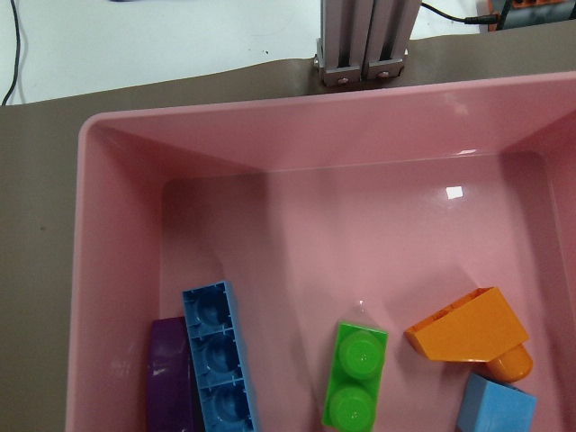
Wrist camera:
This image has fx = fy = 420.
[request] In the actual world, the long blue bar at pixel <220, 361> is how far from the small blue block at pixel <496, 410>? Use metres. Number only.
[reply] 0.180
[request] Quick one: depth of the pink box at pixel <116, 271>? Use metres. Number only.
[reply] 0.265
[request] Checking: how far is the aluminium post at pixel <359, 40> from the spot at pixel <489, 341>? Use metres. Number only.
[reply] 0.221
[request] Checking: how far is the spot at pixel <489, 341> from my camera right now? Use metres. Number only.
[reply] 0.267
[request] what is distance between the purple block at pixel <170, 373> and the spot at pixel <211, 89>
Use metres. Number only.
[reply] 0.229
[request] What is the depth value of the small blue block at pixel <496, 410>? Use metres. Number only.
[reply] 0.258
